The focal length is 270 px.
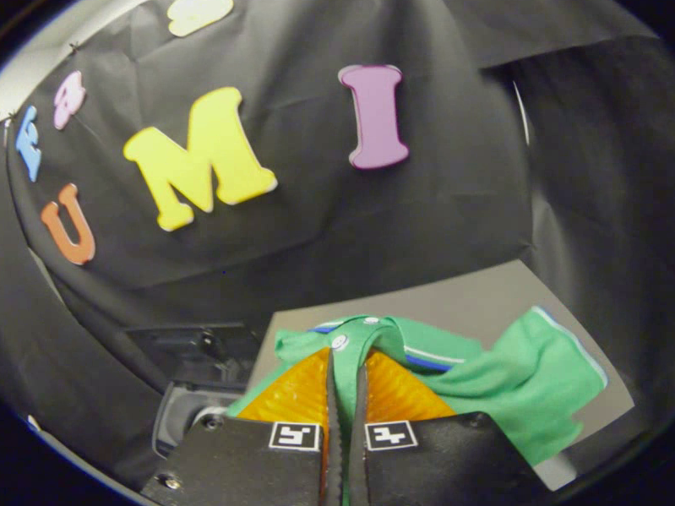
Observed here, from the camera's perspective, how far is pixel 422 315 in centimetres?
29.1

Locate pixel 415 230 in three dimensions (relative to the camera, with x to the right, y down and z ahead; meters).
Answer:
(0.199, -0.066, 0.676)

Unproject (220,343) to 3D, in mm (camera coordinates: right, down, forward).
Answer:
(-205, 182, 419)

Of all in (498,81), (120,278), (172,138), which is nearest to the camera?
(498,81)

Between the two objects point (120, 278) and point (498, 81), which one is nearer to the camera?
point (498, 81)

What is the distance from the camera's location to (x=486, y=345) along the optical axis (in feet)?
0.709

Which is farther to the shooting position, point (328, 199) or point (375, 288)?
point (375, 288)

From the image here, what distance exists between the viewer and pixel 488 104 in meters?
0.450

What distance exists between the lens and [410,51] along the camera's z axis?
445 mm

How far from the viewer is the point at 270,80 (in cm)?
47.4

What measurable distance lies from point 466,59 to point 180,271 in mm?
984

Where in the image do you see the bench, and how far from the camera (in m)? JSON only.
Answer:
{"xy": [477, 292], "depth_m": 0.293}

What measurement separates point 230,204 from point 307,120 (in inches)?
11.49

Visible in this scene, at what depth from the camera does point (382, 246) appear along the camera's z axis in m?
0.699

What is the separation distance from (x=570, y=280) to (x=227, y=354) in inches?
31.95

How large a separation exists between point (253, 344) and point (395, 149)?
1.807 feet

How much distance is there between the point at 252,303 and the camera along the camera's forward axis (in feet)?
2.524

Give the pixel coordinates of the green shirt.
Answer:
(519, 381)

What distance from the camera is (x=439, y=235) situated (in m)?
0.664
